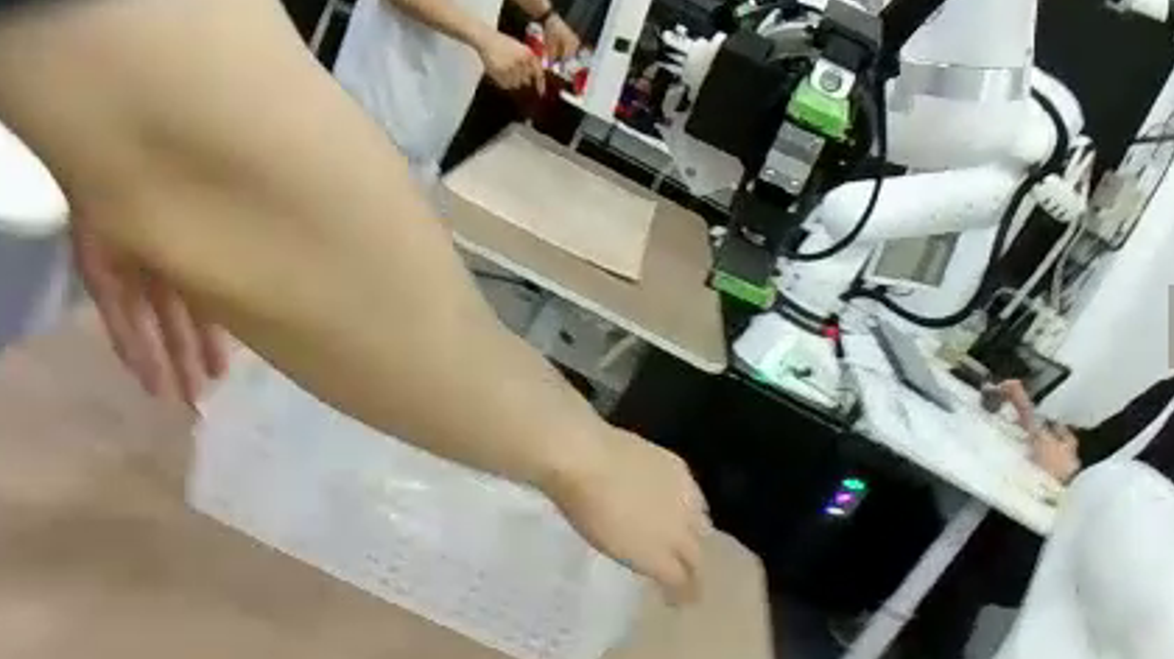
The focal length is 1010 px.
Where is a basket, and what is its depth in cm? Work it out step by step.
Location: (465, 548)
Opposite edges: (202, 421), (629, 630)
Size in pixels = √((629 − 202)² + (630 − 421)²) = 475 px
Physical size ≈ 28.1 cm
Depth = focal length × physical size ÷ size in pixels = 1010 × 28.1 ÷ 475 = 59.7 cm
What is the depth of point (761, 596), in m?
0.821
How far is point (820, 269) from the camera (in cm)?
174.3
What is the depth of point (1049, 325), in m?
4.212
